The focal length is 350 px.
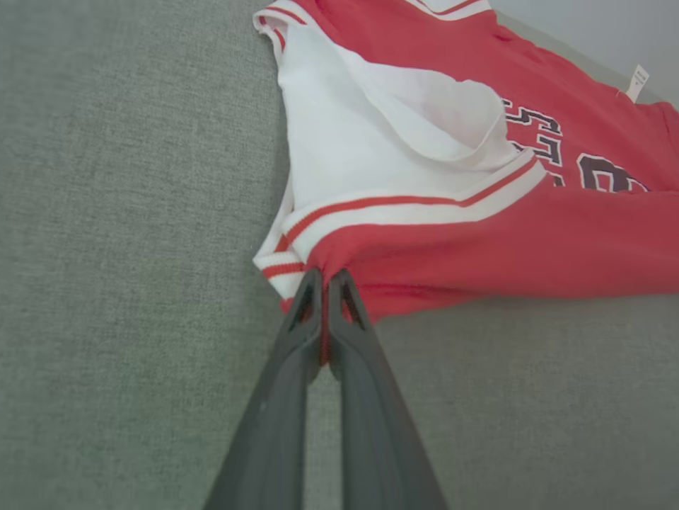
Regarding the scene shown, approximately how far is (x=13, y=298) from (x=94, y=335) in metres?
0.028

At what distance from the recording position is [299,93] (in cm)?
16.7

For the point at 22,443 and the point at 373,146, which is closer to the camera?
the point at 22,443

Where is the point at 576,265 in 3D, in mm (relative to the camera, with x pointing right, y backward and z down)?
(131, -194, 6)

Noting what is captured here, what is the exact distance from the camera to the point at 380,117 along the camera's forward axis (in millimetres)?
165

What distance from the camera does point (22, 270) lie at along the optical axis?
0.106m

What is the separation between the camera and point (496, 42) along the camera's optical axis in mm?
272

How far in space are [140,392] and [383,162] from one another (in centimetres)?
13.3

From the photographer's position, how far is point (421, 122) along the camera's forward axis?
0.170 meters

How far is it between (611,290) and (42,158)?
0.964 feet

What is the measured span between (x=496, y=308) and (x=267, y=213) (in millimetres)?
121

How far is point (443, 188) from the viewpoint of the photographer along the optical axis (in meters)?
0.163

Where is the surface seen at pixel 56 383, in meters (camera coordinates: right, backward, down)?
(-0.091, -0.101, 0.041)

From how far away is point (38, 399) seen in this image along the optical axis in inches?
3.85

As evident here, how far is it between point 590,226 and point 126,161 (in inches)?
9.68

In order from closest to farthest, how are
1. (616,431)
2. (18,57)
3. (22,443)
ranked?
(22,443) < (18,57) < (616,431)

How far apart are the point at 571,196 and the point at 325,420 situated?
0.617ft

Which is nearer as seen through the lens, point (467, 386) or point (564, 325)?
point (467, 386)

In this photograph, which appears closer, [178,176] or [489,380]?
[178,176]

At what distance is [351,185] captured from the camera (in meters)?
0.145

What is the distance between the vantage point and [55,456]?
9.5 cm

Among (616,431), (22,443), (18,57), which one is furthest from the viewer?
(616,431)

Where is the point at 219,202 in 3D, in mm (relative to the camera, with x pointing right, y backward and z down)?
(-49, -139, -22)
